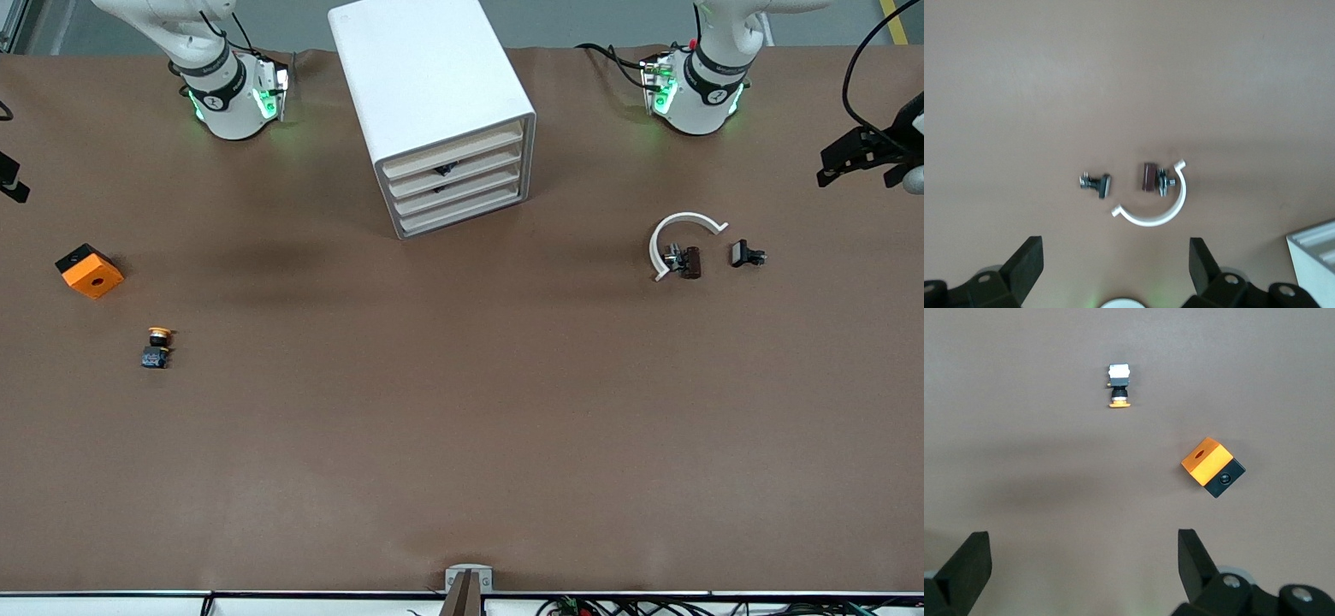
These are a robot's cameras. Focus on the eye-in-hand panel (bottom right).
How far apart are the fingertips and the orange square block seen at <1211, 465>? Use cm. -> Distance is 42 cm.
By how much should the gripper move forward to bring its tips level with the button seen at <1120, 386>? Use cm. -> 42 cm forward.
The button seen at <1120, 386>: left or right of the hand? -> Right, that's it.
